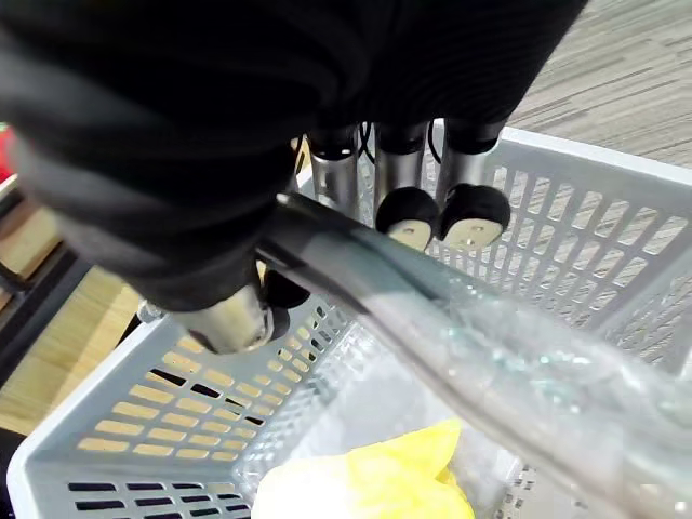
Operator: depth from camera for the spot at (580, 288)
A rough figure will do.
Robot: About 24 cm.
Operator: Which has the larger depth value, the spot at (210, 494) or the spot at (481, 292)?
Robot: The spot at (210, 494).
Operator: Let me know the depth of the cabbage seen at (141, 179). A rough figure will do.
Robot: No cabbage visible.
